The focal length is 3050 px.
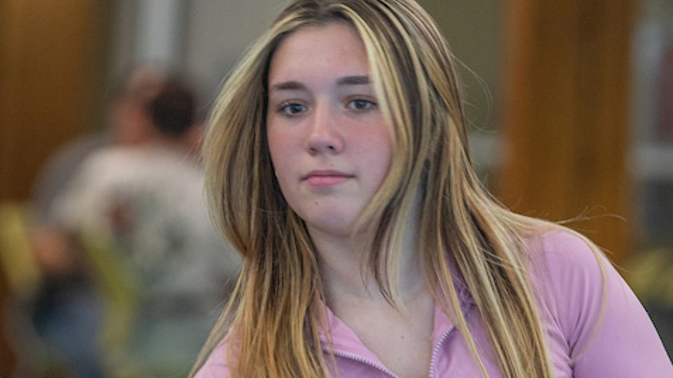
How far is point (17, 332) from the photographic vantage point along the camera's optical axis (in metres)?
14.1

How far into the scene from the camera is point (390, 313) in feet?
9.63

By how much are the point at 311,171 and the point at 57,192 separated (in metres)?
8.07

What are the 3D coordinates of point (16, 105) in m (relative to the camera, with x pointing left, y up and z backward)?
(1.54, 0.40, -14.65)

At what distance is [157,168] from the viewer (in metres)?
9.62

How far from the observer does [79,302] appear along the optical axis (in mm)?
10086

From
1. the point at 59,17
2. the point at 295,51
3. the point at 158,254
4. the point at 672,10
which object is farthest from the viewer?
the point at 59,17

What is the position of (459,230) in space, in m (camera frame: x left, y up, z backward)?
(-0.12, -0.04, -2.92)

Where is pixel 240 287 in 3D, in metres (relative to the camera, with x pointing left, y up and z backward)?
(0.10, -0.10, -3.05)

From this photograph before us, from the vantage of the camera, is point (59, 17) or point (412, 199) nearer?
point (412, 199)

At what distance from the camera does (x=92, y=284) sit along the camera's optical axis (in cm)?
1030

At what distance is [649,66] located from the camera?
12.0 m

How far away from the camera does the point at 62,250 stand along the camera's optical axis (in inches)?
390

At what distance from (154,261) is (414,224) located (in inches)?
260

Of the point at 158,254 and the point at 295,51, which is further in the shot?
the point at 158,254

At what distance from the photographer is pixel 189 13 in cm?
1230

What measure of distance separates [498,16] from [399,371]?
377 inches

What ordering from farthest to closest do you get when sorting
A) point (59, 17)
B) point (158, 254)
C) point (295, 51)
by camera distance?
point (59, 17), point (158, 254), point (295, 51)

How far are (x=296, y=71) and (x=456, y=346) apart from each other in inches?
13.2

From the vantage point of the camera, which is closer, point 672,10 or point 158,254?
point 158,254

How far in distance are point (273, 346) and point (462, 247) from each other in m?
0.23

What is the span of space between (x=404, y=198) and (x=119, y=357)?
687cm

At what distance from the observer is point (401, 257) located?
114 inches
